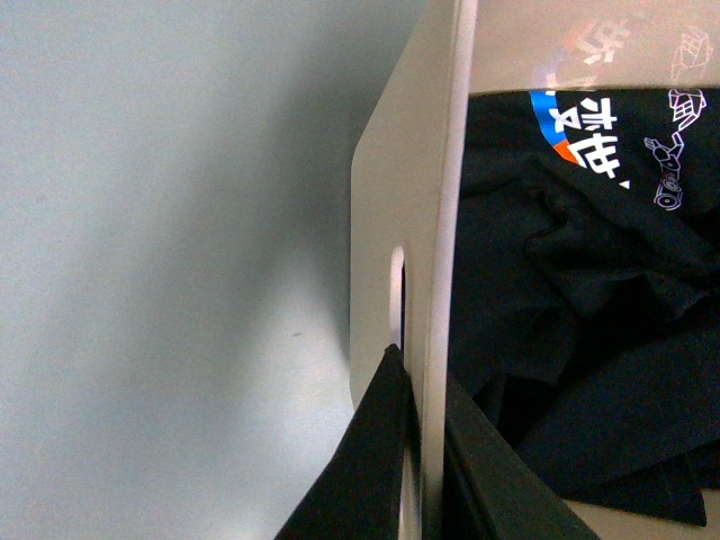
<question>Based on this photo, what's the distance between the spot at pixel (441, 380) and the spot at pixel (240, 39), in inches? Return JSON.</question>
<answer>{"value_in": 12.8}</answer>
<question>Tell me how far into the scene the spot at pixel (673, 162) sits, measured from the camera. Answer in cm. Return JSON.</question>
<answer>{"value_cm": 27.5}</answer>
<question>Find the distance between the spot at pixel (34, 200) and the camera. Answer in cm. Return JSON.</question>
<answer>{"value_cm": 31.5}</answer>
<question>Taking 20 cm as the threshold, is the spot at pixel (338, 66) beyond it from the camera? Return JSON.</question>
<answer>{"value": true}</answer>
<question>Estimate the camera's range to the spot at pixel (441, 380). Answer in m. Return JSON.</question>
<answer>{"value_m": 0.075}</answer>
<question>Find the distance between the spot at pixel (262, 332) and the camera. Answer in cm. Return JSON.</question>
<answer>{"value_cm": 33.7}</answer>
